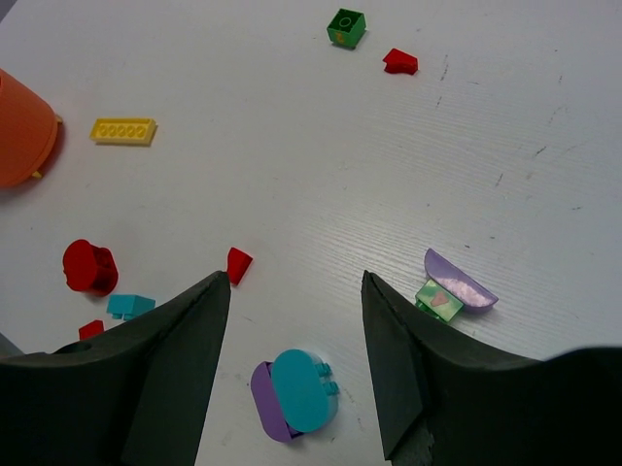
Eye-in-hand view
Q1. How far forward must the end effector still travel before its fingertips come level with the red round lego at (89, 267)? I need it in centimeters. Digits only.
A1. 14.8

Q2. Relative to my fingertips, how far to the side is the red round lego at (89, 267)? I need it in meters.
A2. left by 0.232

